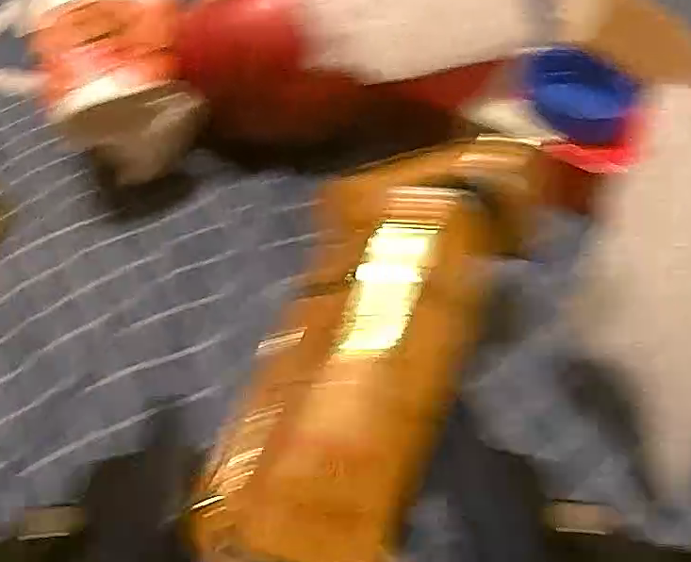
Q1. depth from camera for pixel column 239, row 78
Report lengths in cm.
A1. roughly 17.3 cm

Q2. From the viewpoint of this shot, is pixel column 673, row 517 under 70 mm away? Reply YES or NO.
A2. NO

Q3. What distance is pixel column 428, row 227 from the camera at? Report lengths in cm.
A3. roughly 12.1 cm

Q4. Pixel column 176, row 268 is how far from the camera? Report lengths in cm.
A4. roughly 16.4 cm

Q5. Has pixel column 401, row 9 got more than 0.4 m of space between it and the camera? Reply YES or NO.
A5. NO

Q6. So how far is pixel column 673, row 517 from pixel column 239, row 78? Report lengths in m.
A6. roughly 0.174 m

